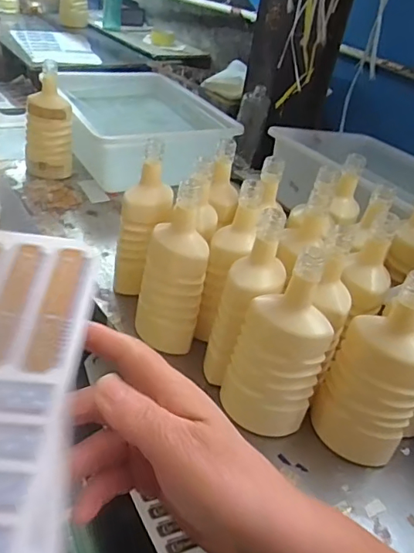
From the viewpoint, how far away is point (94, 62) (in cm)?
163.4

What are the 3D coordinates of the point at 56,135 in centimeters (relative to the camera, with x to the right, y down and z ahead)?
(-34.3, -32.1, 110.0)

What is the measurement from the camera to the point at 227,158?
0.80 metres

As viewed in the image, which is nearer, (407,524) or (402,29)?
(407,524)

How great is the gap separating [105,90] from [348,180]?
0.99 metres

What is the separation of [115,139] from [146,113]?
39.5cm

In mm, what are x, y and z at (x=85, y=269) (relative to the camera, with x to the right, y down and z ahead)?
(-80, -5, 319)

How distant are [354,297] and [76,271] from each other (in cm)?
43.2

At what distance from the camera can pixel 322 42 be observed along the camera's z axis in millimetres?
998

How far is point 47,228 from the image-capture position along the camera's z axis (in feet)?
3.16

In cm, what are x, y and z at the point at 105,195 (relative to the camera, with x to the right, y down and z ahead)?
(-23.2, -18.6, 110.8)

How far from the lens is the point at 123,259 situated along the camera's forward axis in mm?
798

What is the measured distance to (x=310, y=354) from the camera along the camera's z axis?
56.5 centimetres

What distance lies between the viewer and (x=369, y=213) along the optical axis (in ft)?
2.47

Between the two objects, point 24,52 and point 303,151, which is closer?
point 303,151

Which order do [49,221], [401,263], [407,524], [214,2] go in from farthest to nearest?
[214,2], [49,221], [401,263], [407,524]

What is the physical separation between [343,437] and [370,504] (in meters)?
0.08

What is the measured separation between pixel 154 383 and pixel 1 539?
0.330ft

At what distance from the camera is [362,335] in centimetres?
57.2

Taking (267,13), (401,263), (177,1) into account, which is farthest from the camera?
(177,1)

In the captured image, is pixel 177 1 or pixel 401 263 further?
pixel 177 1

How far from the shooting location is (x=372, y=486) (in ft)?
2.00

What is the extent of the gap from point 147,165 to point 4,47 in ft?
4.46
